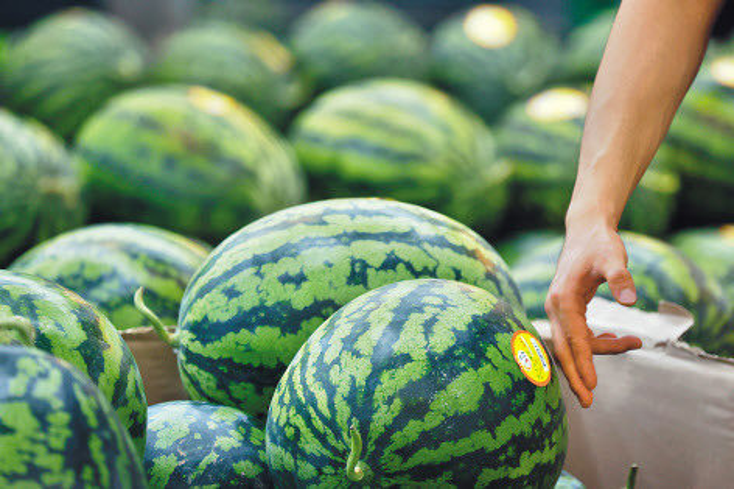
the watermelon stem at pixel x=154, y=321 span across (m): 0.009
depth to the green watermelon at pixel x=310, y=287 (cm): 103.5
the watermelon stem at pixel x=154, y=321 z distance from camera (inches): 42.5
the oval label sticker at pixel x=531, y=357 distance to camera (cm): 92.0
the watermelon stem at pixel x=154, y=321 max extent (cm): 6.3
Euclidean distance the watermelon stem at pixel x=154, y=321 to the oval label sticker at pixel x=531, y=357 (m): 0.355
